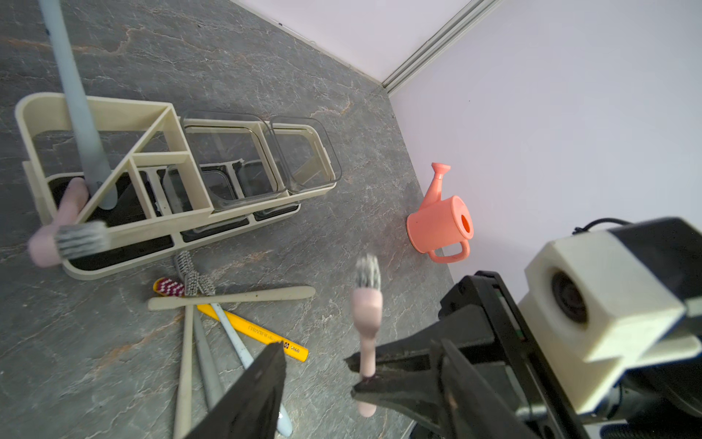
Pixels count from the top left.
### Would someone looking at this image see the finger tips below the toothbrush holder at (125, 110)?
yes

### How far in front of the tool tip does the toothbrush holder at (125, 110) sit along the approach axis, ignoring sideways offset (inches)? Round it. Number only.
4

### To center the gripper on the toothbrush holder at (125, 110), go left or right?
left

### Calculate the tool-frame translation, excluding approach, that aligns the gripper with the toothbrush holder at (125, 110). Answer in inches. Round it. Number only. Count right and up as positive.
[-6, 3]

